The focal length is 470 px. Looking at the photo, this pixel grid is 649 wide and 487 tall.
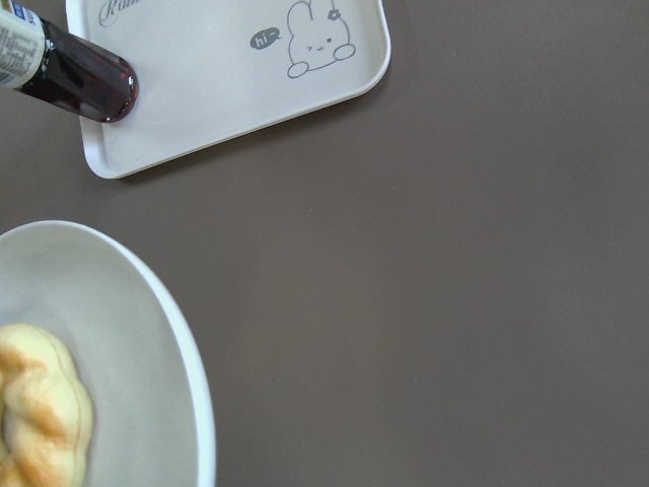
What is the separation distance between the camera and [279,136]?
15.37 inches

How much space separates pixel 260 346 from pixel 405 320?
12.3cm

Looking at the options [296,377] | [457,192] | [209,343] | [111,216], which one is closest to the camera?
[457,192]

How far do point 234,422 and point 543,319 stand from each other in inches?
10.00

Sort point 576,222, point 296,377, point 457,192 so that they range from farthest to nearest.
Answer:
point 296,377
point 457,192
point 576,222

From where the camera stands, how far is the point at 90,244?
8.79 inches

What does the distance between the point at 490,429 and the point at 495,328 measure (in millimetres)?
70

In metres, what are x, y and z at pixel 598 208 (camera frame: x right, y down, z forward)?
(0.179, -0.022, 0.306)

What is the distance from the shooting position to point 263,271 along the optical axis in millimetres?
389

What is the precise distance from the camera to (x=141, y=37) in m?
0.450

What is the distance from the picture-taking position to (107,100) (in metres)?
0.435

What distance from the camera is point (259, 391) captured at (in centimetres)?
38.4

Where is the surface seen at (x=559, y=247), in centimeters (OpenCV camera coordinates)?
(15.6, 0.3, 31.3)

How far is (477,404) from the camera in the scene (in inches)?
12.83

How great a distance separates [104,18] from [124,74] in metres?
0.080

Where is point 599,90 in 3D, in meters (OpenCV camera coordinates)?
(0.182, -0.100, 0.310)

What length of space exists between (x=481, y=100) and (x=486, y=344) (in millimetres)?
172

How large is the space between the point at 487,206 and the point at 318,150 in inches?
5.39

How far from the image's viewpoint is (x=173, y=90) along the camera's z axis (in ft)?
1.416

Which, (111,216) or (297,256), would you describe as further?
(111,216)

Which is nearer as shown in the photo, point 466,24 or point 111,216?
point 466,24

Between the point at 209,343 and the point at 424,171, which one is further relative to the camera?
the point at 209,343

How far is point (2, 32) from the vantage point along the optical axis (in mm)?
349
